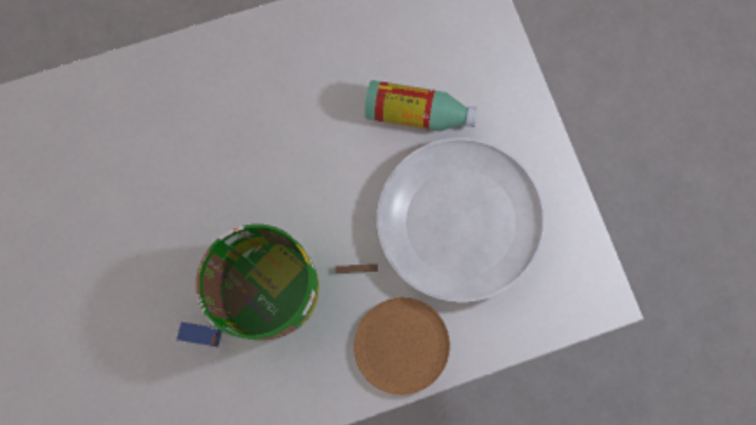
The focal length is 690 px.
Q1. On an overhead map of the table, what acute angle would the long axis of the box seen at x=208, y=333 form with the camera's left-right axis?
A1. 11 degrees

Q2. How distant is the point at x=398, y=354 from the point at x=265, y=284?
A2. 21.8 centimeters

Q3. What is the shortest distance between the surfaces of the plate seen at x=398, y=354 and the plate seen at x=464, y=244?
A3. 1.9 centimeters

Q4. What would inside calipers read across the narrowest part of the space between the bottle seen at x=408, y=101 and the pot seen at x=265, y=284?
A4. 21.3 centimeters

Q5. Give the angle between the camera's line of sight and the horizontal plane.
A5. 75 degrees

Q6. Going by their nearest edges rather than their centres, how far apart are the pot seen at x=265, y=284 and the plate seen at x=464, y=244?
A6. 9.8 centimeters

